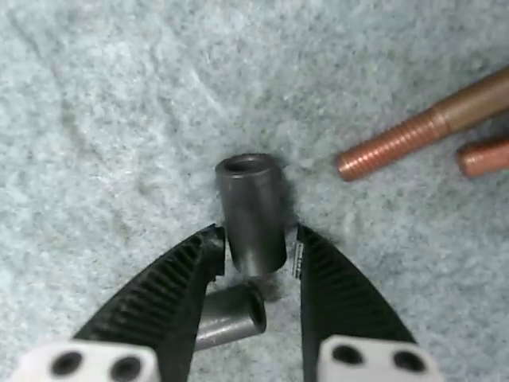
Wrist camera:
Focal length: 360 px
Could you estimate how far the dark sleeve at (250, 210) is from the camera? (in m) Estimated at 0.108 m.
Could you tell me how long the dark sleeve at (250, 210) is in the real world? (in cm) Looks like 4.0 cm.
